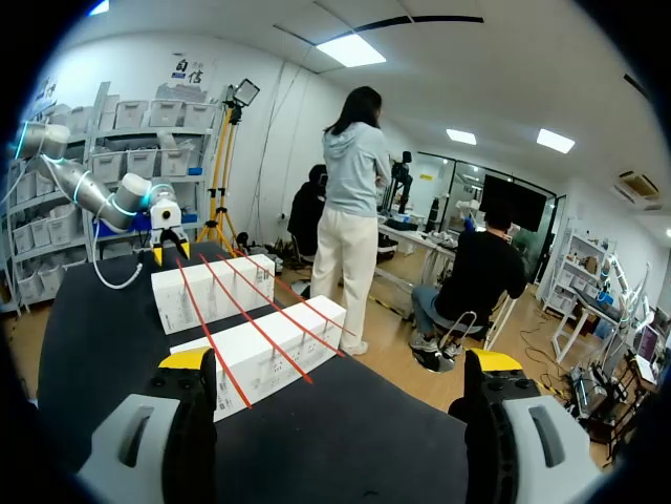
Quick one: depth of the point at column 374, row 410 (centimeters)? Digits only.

29.3

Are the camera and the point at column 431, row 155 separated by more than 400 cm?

Yes

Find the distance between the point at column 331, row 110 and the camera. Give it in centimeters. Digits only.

291.1

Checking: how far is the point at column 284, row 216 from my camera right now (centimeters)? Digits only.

301.0

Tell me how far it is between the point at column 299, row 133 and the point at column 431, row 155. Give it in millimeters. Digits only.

4176

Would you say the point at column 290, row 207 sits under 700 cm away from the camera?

Yes

